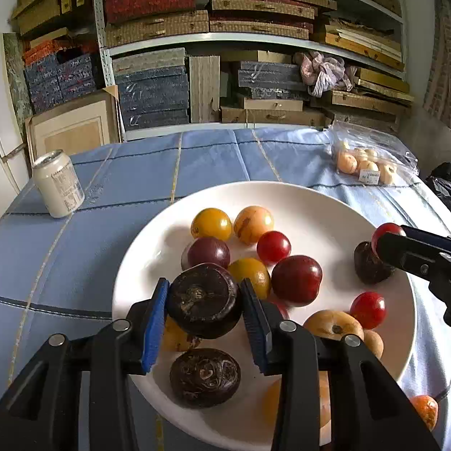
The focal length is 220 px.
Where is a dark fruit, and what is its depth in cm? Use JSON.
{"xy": [204, 300], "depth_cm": 10.4}
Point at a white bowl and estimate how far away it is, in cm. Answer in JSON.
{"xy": [147, 256], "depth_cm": 18.9}
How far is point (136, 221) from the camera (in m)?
0.264
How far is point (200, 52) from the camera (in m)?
0.948
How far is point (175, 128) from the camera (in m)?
1.154
